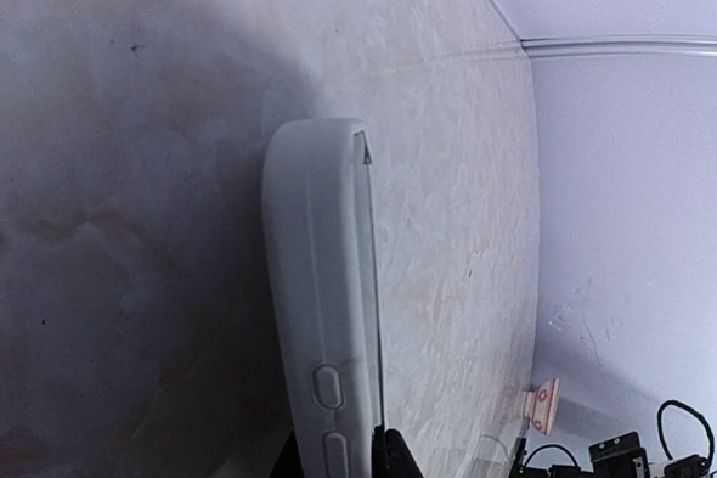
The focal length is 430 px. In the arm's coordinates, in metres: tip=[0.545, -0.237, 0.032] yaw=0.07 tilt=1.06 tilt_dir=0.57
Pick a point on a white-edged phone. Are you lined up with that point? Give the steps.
White-edged phone: pixel (319, 331)
Going straight down, the gripper lands at: (270, 424)
Offset right in the picture ≈ -0.030 m (measured parallel to the ground, though from here the point appears right of the landing spot)
Offset up in the picture ≈ 0.037 m
Picture right, in the arm's axes = (cos(yaw), sin(yaw)) = (cos(0.07), sin(0.07)) = (0.998, 0.070)
Picture up, in the arm's axes = (-sin(yaw), cos(yaw)) = (-0.070, 0.998)
Move = offset right × picture right + offset up × picture up = -0.030 × (0.998, 0.070) + 0.037 × (-0.070, 0.998) = (-0.033, 0.035) m
New position = tip + move = (0.545, -0.237) + (-0.033, 0.035) = (0.512, -0.202) m
Distance to move = √((-0.033)² + 0.035²) = 0.048 m
Lined up (within 0.02 m)? 0.048 ≥ 0.02, so no
